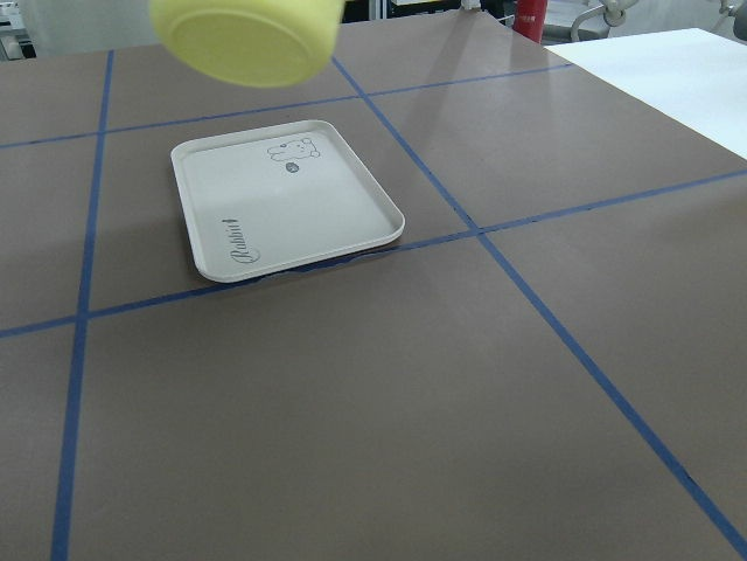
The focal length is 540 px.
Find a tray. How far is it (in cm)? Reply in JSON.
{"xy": [278, 198], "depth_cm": 63.8}
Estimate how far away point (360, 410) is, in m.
0.41
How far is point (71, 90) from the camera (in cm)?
90.5
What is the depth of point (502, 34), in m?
1.11
